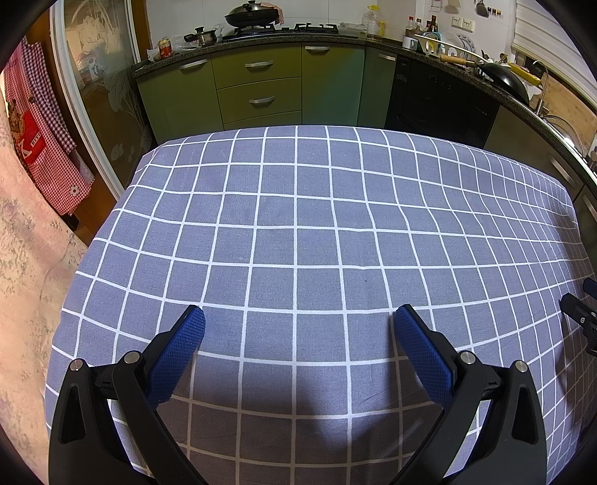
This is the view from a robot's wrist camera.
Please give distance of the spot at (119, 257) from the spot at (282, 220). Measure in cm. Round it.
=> approximately 11 cm
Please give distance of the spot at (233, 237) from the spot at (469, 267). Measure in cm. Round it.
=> approximately 16 cm
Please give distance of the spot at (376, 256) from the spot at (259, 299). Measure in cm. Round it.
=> approximately 7 cm
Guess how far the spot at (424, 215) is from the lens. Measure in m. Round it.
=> approximately 0.15 m
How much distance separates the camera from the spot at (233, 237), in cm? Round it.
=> approximately 13 cm
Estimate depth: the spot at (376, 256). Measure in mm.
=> approximately 128 mm
